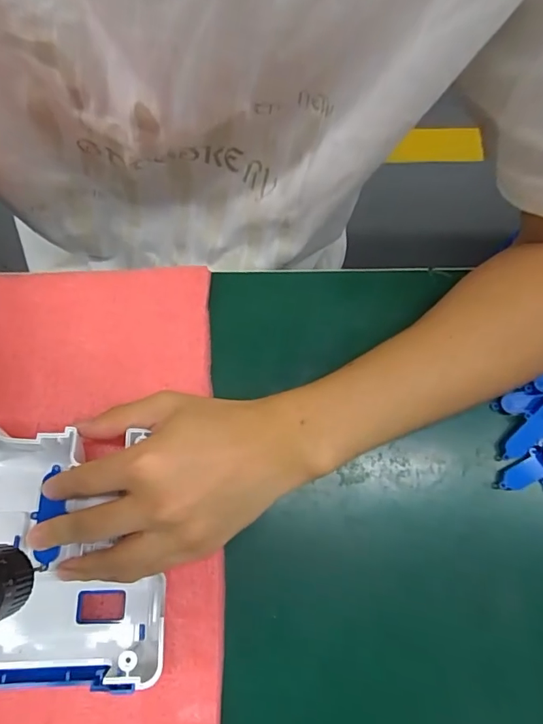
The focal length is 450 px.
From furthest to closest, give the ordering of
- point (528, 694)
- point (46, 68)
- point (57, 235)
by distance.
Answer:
point (57, 235), point (528, 694), point (46, 68)

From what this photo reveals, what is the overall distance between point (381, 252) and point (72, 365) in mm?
839

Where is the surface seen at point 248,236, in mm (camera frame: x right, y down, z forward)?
(-20, -93, 353)

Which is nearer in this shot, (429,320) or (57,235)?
(429,320)

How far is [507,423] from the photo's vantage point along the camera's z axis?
0.319 m

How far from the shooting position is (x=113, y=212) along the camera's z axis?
0.383 m

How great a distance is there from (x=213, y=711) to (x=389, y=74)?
349 mm

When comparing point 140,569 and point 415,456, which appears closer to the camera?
point 140,569

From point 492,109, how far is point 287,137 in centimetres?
11.1

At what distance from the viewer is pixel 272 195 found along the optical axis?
316 millimetres

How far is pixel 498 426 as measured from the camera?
32.0 cm

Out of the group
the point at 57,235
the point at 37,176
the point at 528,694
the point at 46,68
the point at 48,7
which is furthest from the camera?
the point at 57,235

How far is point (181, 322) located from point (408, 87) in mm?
178

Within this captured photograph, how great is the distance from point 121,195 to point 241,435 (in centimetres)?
24.3

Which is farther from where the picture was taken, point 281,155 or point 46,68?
point 281,155

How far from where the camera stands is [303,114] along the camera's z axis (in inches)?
11.16

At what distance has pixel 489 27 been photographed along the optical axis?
206mm

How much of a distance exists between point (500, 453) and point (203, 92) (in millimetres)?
281

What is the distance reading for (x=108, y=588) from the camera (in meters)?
0.246

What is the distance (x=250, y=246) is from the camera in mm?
359

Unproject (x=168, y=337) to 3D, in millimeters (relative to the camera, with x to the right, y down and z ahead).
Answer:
(-72, -15, 303)

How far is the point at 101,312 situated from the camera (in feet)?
1.002

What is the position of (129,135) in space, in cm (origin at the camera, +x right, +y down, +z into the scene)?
(-8.5, -13.1, 27.1)
